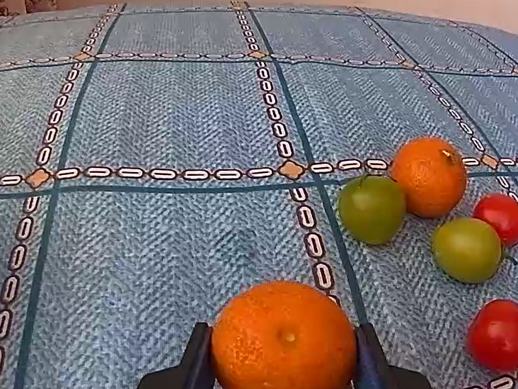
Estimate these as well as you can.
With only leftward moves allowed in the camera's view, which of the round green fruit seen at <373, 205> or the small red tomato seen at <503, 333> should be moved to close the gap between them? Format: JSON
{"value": "the small red tomato"}

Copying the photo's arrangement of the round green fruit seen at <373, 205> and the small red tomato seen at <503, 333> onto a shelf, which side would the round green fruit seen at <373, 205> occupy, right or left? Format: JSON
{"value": "left"}

